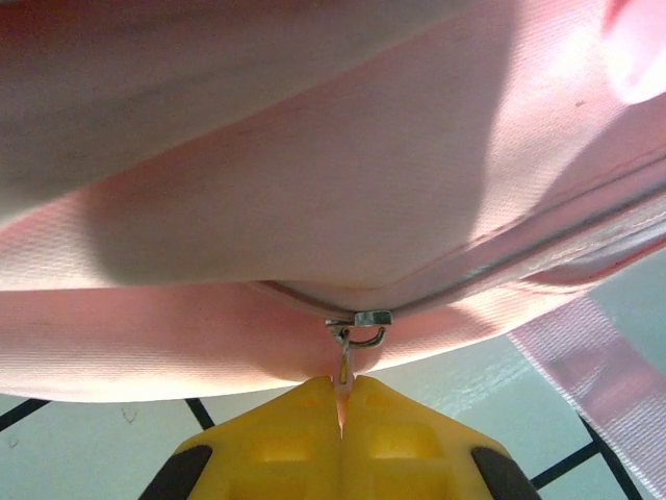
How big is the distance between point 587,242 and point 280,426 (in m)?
0.093

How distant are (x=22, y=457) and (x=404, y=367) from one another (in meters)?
0.116

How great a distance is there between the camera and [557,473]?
125mm

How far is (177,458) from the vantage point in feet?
0.199

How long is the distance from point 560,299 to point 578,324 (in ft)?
0.044

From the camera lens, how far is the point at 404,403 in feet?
0.258

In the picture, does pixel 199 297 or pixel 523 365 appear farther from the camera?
pixel 523 365

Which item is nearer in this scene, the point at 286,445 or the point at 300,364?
the point at 286,445

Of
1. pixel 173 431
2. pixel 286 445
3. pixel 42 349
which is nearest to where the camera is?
pixel 286 445

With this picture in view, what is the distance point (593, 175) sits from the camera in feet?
0.357

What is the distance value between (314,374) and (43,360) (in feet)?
0.220

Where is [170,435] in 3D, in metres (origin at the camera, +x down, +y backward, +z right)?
(0.055, -0.122, -0.048)

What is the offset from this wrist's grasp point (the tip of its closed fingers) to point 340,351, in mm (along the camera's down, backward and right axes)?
(-8, -15, 1)

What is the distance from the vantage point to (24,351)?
97mm

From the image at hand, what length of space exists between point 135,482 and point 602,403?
0.143 metres

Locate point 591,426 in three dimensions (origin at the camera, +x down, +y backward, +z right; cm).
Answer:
(5.3, -12.5, 8.0)

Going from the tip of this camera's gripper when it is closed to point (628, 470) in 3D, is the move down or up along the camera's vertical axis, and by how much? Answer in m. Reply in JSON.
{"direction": "down", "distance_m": 0.033}

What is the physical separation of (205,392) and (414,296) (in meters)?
0.062

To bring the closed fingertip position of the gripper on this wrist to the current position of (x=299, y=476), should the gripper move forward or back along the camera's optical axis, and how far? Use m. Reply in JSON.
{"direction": "back", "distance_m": 0.036}

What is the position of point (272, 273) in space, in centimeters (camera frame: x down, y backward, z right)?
(0.5, -9.9, -1.4)

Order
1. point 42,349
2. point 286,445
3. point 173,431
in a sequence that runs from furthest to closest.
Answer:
point 173,431 → point 42,349 → point 286,445

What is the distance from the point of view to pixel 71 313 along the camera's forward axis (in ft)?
0.322

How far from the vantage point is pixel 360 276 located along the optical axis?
0.335ft

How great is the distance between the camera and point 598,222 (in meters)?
0.108

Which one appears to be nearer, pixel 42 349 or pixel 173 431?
pixel 42 349

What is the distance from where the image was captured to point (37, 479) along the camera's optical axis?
121 mm

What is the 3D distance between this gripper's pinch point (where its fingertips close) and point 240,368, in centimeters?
2.9
